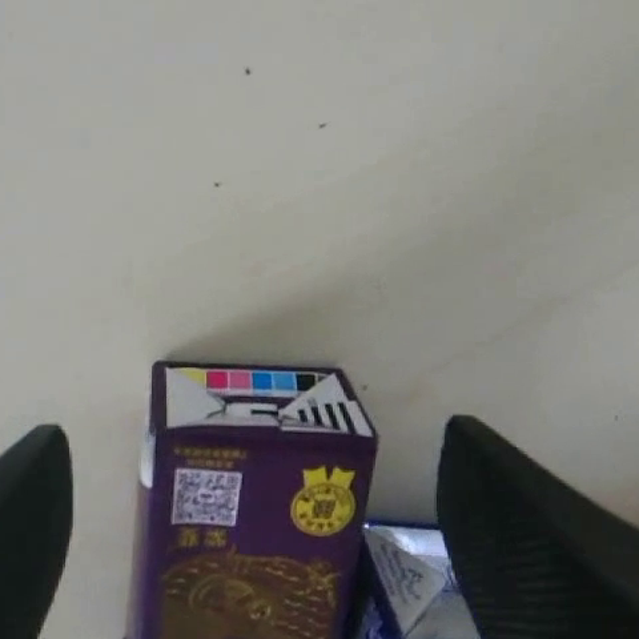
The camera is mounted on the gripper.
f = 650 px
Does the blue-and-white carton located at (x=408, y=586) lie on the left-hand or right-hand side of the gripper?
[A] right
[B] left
[A] right

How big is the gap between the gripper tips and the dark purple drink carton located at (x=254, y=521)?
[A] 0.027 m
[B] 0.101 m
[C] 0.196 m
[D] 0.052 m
[A] 0.027 m

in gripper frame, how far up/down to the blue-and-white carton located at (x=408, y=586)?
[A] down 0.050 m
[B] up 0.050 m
[A] down 0.050 m

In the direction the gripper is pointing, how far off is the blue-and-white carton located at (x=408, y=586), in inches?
0.9 in

